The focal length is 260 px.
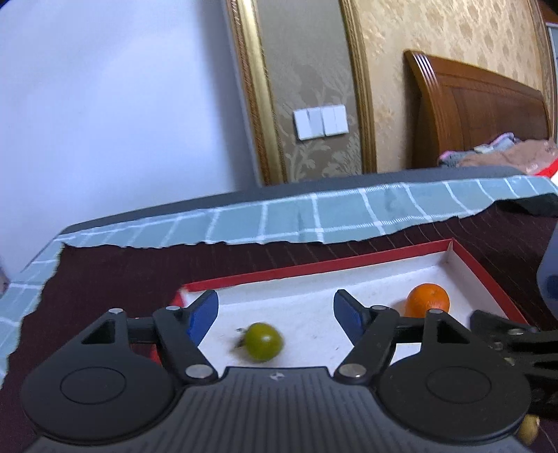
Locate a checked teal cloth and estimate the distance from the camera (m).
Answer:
(313, 220), 0.419 m

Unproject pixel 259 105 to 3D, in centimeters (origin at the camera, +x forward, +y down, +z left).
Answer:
(66.6, -35.2, 4.7)

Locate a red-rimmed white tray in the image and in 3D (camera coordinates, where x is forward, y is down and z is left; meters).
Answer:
(366,267), at (0.266, 0.037, -0.095)

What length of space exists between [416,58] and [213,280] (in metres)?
1.017

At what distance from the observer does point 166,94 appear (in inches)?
26.57

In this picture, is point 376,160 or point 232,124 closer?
point 232,124

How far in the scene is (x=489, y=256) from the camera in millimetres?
258

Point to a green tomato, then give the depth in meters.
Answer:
(263,342), 0.200 meters

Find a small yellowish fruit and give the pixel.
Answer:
(528, 429)

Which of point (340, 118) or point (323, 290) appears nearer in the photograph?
point (323, 290)

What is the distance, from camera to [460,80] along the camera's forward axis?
2.538 ft

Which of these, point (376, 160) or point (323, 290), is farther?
point (376, 160)

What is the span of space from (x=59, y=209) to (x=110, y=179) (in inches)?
10.13

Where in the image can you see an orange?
(428,300)

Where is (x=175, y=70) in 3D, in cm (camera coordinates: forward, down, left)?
(64.5, -49.7, 31.2)

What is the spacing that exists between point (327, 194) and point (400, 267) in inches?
9.50

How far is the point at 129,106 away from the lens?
65.8 centimetres

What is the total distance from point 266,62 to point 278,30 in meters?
0.114

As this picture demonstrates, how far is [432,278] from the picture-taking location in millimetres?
255

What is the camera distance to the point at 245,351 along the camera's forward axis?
22.3 centimetres

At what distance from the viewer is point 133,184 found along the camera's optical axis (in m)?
0.773

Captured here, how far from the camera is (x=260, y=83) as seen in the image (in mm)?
638
